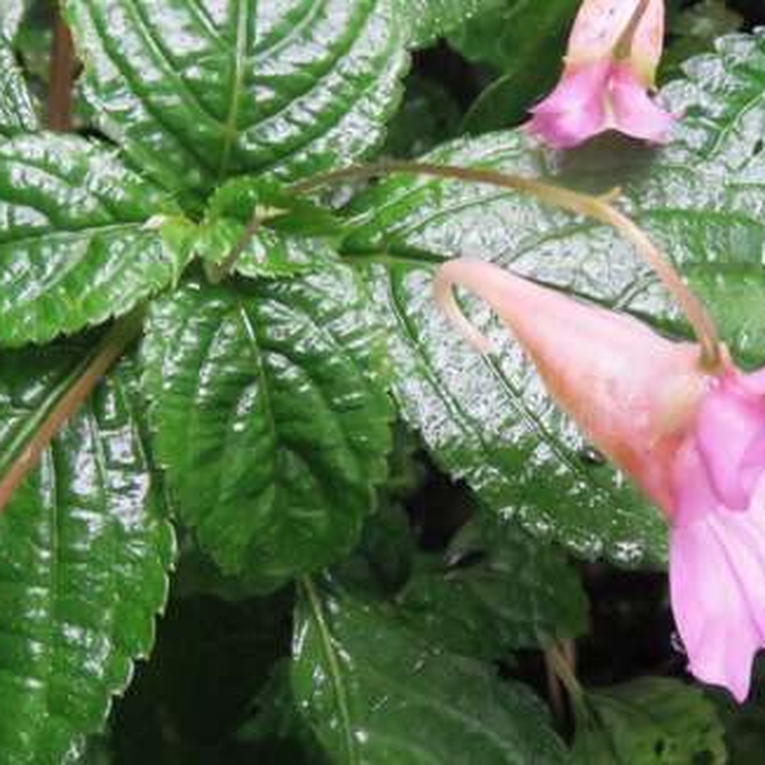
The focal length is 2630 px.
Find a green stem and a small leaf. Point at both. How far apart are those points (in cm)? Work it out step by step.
Green stem: at (571, 205), depth ~ 24.9 cm
Small leaf: at (268, 416), depth ~ 26.5 cm
Offset across the image ~ 3.6 cm
Depth offset = 26.5 - 24.9 = 1.6 cm
Straight-line distance = sqrt(offset across the image**2 + depth offset**2) = sqrt(3.6**2 + 1.6**2) = 3.9 cm
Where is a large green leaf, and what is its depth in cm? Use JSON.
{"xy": [738, 245], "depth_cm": 27.7}
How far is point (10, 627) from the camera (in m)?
0.267
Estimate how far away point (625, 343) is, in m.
0.245
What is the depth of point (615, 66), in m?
0.281
